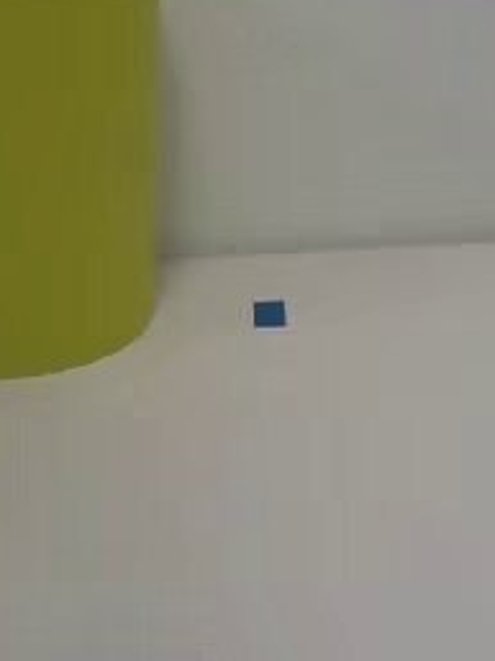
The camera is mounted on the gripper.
Prompt: Given the spot at column 334, row 570 and the spot at column 24, row 96, return the one closer to the camera.
Response: The spot at column 334, row 570

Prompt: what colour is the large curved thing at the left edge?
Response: olive yellow-green

Prompt: I'd like the distance from the camera to the spot at column 173, row 111. No need to be exact.
Response: 67cm

Prompt: distance camera the spot at column 380, row 67
No need to be exact.
Response: 66cm

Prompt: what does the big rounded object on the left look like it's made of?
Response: maybe plastic, hard to tell

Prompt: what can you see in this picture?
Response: a large rounded object stands at the left on a pale surface, with a small flat square lying near it and a plain wall behind.

Prompt: What's the camera's distance to the small blue square seen at column 270, row 313? No need to be exact.
Response: 62cm

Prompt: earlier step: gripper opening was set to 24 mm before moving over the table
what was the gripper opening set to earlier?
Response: it was set to 24 mm.

